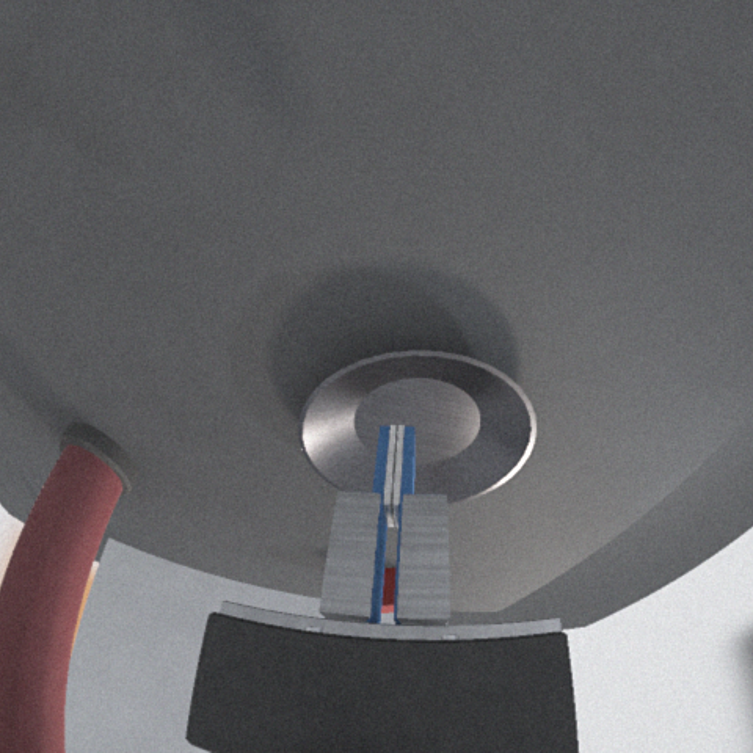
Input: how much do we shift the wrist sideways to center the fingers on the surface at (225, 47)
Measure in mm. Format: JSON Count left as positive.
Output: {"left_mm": 74}
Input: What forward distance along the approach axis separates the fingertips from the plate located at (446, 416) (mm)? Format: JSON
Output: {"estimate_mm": 66}
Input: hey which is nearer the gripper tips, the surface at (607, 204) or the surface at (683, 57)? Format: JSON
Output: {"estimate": "surface at (607, 204)"}
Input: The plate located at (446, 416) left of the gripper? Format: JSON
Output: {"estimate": false}
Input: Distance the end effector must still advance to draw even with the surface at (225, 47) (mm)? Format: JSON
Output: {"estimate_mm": 71}
